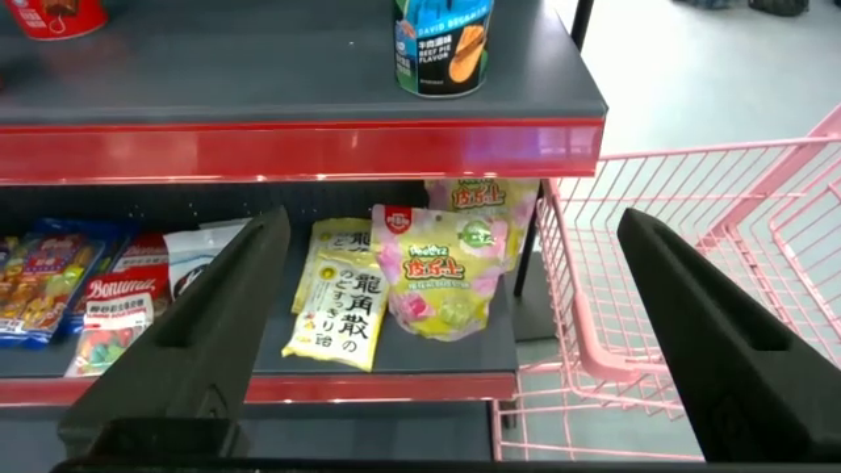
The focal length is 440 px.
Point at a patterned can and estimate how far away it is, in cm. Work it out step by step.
Location: (444, 45)
Endpoints: (394, 48), (485, 48)
Apparent span = 485 - 394 = 91 px
True span ~ 6.0 cm
Depth = focal length * true span / apparent span = 440 * 6.0 / 91 = 29.0 cm
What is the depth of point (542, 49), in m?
0.350
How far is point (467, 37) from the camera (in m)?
0.276
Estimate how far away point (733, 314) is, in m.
0.086
